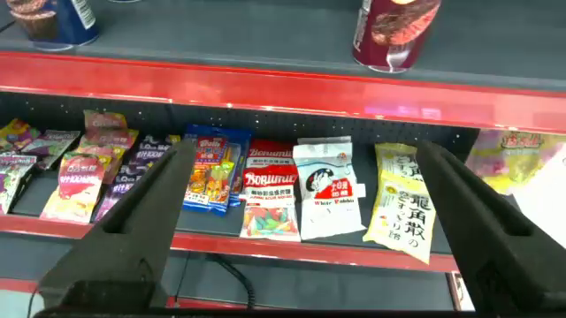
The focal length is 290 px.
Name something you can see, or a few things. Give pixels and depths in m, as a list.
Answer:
- maroon can (393, 31): 0.251 m

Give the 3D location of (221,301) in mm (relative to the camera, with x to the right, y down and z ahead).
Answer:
(-185, 432, 907)

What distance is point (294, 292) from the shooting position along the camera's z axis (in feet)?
3.05

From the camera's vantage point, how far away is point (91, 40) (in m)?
0.30

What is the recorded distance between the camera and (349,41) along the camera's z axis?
0.32 m

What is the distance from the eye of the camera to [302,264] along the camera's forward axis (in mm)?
978

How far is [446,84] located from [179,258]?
0.95m

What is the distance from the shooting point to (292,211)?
0.63 m

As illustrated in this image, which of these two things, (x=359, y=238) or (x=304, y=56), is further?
(x=359, y=238)

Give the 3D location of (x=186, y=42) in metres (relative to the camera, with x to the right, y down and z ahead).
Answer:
(-0.100, -0.125, 0.307)

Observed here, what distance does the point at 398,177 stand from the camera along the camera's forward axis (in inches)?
27.53

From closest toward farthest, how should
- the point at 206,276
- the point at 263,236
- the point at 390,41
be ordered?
the point at 390,41
the point at 263,236
the point at 206,276

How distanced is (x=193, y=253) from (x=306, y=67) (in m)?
0.88

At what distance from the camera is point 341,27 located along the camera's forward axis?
33.8cm

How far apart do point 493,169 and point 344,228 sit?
1.251 feet

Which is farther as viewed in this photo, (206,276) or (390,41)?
(206,276)

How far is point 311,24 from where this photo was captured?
343 mm

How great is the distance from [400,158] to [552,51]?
438 mm
